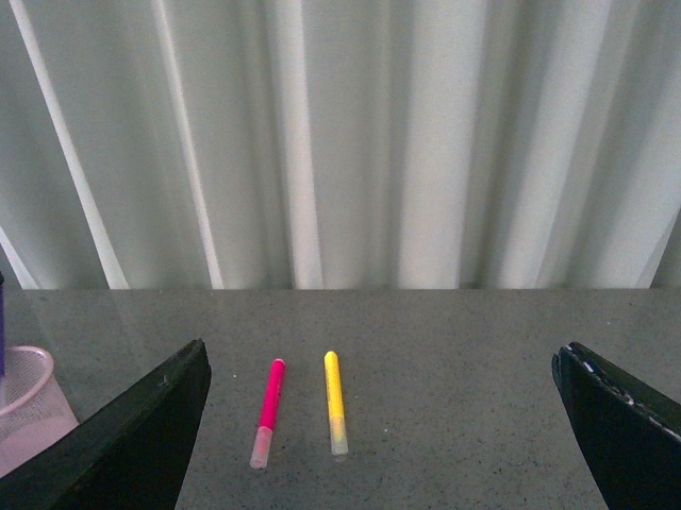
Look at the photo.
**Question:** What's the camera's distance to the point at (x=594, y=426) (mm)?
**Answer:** About 85 millimetres

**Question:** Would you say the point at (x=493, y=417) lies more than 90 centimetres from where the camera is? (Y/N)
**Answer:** N

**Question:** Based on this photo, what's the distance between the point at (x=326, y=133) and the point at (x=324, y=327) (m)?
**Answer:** About 0.254 metres

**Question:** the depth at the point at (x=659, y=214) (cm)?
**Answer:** About 57.4 centimetres

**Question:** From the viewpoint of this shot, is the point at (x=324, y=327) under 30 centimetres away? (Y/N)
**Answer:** N

